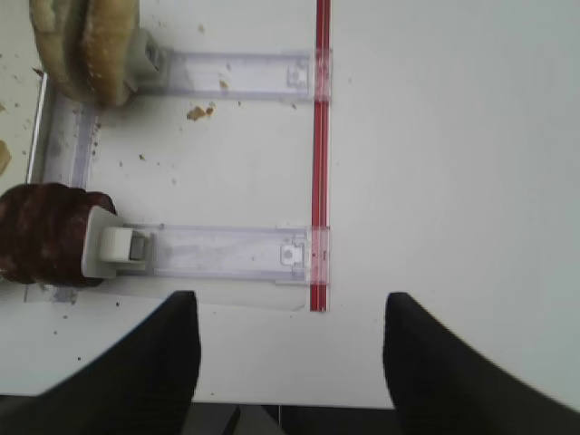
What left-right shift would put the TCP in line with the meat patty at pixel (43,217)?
13.0 cm left.
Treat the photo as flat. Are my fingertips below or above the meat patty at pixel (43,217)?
In the photo, the fingertips are below the meat patty at pixel (43,217).
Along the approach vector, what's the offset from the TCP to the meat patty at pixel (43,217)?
Estimated 11.8 cm.
